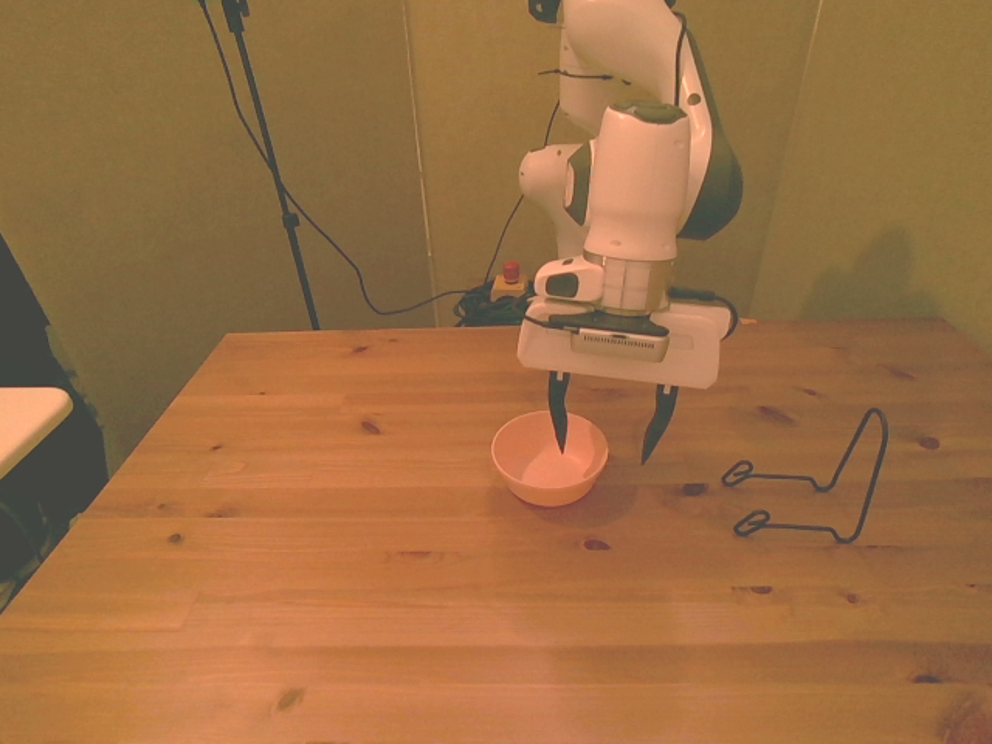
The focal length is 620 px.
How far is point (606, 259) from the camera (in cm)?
55.3
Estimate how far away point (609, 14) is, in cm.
66.3
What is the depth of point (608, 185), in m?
0.534
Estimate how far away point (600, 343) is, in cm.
60.5
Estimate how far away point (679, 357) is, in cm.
59.3
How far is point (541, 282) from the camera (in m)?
0.583
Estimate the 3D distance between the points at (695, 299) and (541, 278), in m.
0.147
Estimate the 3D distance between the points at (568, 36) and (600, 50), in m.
0.048
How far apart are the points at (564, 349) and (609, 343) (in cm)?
4.5
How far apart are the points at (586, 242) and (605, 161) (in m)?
0.075
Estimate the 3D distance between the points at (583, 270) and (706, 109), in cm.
24.2
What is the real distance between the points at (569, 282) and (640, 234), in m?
0.077
